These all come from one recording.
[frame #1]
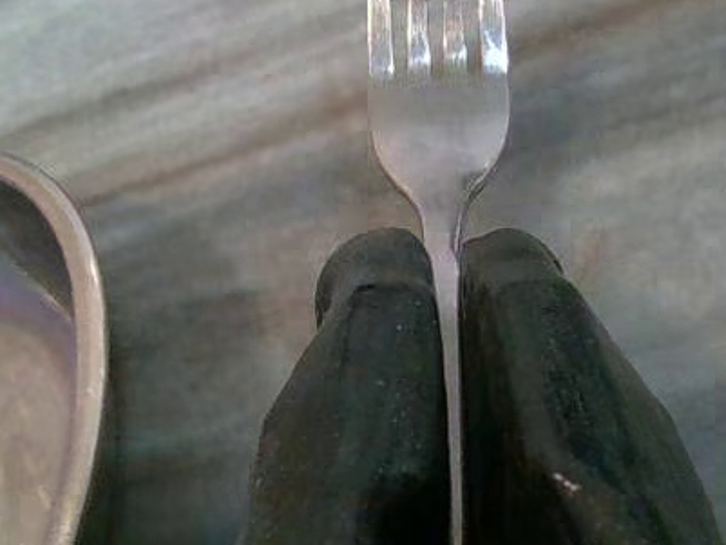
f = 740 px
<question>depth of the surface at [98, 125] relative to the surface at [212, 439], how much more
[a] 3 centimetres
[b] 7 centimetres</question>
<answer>[b]</answer>
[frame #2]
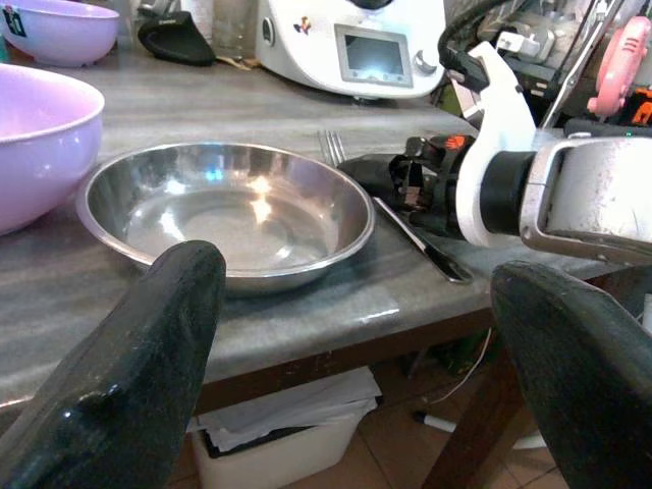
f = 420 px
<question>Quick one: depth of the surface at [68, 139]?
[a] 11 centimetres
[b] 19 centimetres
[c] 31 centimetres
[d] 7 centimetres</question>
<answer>[b]</answer>
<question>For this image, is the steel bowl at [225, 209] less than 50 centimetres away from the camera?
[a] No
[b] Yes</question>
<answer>[b]</answer>
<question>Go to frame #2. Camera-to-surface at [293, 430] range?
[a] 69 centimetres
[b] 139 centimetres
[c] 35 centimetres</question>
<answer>[a]</answer>
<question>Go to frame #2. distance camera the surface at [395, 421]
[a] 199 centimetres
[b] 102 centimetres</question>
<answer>[b]</answer>
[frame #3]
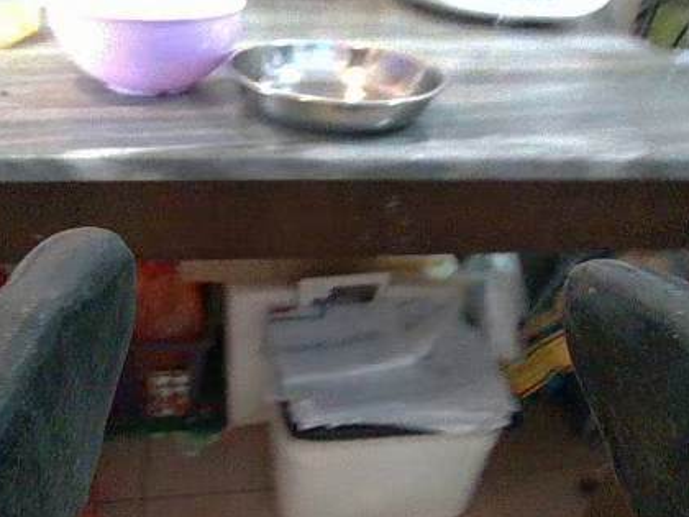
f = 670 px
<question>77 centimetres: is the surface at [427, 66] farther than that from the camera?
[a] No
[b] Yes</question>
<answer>[a]</answer>
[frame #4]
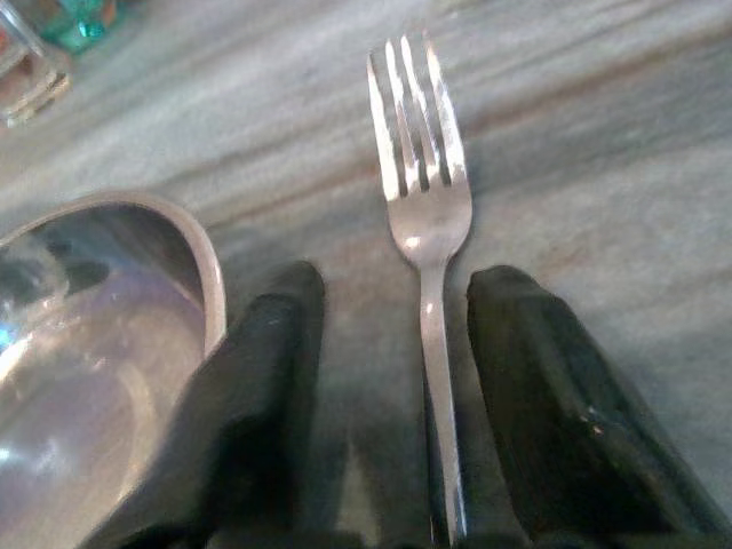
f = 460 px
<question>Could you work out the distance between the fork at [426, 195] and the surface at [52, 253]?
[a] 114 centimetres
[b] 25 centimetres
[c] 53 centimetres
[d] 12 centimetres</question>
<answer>[d]</answer>
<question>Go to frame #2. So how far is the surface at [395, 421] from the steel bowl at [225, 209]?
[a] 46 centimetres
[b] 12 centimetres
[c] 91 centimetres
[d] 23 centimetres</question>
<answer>[c]</answer>
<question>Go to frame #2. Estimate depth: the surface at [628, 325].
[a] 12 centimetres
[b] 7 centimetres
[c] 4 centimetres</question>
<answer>[b]</answer>
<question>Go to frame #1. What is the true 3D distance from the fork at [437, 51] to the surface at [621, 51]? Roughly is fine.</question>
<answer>4 centimetres</answer>
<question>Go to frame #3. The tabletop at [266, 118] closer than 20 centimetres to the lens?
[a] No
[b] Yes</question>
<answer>[a]</answer>
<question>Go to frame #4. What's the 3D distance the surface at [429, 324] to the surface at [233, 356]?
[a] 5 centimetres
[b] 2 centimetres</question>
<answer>[a]</answer>
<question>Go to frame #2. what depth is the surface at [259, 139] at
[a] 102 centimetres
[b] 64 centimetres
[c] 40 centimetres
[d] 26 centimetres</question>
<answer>[c]</answer>
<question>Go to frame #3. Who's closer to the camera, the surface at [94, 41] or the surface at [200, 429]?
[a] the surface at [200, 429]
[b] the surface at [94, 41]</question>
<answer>[b]</answer>
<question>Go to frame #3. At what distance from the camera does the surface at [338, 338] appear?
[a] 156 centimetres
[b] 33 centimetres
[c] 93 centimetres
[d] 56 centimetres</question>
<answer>[c]</answer>
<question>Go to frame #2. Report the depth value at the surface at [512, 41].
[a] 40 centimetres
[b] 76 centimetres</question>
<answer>[b]</answer>
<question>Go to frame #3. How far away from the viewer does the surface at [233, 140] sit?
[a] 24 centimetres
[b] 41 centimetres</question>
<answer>[b]</answer>
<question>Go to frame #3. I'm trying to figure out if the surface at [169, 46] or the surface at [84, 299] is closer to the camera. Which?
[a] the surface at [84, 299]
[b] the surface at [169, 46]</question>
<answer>[a]</answer>
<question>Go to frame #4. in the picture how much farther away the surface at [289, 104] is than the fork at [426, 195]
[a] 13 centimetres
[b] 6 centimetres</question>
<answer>[b]</answer>
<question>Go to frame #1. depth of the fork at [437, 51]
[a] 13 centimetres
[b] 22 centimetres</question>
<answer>[a]</answer>
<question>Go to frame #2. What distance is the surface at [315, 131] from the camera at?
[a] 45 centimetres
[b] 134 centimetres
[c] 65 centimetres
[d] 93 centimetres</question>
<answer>[a]</answer>
